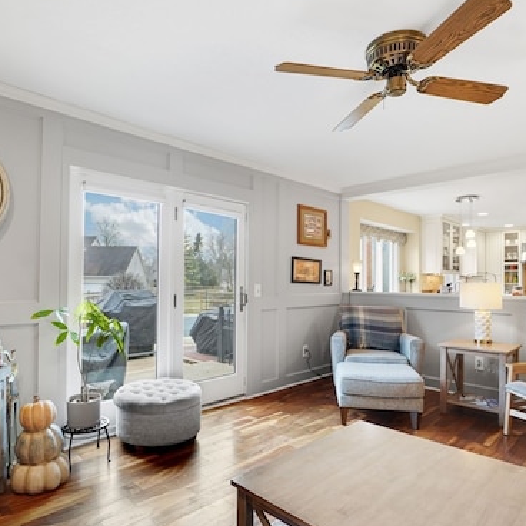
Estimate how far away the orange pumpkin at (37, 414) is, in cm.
223.2
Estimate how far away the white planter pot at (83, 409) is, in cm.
252.1
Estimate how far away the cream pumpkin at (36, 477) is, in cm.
218.4
